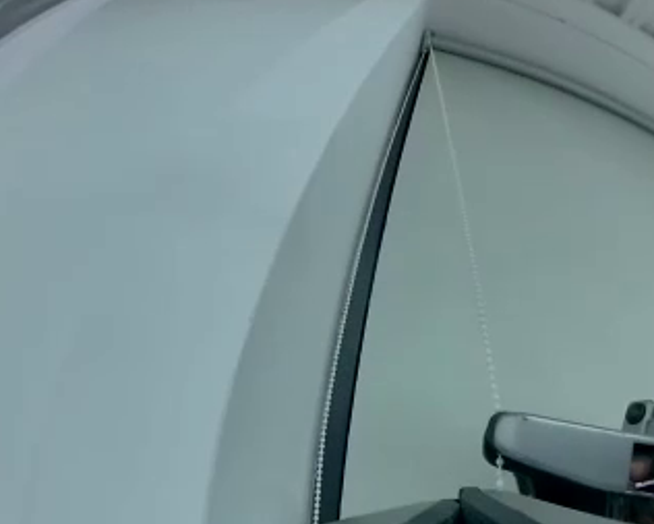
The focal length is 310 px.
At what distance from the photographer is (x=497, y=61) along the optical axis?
0.846m

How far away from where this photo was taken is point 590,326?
311mm

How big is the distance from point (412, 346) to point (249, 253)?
226mm

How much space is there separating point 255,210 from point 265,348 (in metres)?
0.072

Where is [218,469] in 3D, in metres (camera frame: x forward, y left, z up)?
(0.109, 0.047, -0.074)

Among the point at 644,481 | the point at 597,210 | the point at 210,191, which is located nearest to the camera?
the point at 644,481

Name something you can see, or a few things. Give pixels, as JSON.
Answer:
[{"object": "thin bead chain", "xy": [485, 340]}]

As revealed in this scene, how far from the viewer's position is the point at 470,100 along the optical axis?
69.2 centimetres

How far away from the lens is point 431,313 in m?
0.347

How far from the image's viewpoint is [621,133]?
69.1 cm

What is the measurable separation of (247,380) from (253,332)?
0.021 metres

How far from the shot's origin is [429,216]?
1.458 ft

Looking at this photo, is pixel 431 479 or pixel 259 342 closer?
pixel 259 342

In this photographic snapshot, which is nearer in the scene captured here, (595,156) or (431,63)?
(595,156)

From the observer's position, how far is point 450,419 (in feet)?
0.882

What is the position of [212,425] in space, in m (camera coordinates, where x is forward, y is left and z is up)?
(0.113, 0.047, -0.058)

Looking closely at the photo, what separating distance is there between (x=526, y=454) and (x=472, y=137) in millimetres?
618

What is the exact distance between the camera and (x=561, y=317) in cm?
32.4
